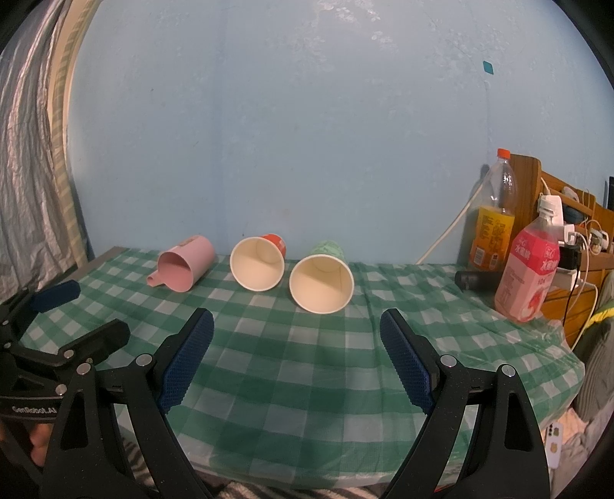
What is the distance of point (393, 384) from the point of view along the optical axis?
0.199 m

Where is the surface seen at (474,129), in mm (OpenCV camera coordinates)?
(357, -245, 337)

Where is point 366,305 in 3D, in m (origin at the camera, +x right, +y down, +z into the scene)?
(0.100, 0.082, 0.334)

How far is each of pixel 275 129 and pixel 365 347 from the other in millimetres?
378

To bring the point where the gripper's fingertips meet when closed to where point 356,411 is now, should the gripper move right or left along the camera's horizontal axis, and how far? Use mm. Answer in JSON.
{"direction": "right", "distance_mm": 51}

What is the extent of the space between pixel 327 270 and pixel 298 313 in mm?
76

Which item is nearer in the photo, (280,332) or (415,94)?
(280,332)

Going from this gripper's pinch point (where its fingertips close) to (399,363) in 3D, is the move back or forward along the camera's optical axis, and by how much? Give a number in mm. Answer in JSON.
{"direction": "back", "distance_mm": 45}

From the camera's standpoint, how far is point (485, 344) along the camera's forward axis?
0.224 meters

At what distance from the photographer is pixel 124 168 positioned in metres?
0.432

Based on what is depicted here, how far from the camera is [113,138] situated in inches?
15.87

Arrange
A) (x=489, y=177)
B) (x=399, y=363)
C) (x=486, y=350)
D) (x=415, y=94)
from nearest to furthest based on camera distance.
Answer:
(x=399, y=363) < (x=486, y=350) < (x=415, y=94) < (x=489, y=177)

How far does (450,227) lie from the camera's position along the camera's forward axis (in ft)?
1.383

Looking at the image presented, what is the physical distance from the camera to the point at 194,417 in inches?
6.30

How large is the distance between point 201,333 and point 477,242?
0.493 meters

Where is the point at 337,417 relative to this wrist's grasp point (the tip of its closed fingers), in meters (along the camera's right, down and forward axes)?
(0.033, 0.113, 0.041)

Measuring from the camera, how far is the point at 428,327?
27.7cm

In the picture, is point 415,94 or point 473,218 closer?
point 415,94

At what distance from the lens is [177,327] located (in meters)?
0.272

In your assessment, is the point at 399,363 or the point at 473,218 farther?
the point at 473,218

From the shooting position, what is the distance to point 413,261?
1.504 feet

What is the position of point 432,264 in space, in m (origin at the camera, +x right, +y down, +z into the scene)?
(0.284, 0.032, 0.446)

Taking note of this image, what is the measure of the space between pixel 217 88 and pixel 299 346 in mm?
461

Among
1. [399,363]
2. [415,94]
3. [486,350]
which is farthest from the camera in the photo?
[415,94]

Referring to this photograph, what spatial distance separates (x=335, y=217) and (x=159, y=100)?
0.460 metres

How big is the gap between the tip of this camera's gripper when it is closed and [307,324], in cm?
17.8

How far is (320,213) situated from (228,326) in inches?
10.39
